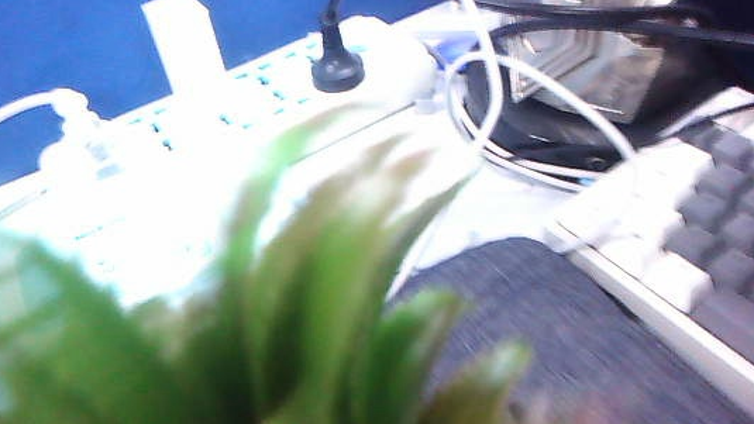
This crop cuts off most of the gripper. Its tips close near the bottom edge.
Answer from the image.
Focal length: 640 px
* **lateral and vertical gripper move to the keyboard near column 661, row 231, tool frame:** right by 17 centimeters, down by 10 centimeters
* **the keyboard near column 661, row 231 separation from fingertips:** 27 centimeters
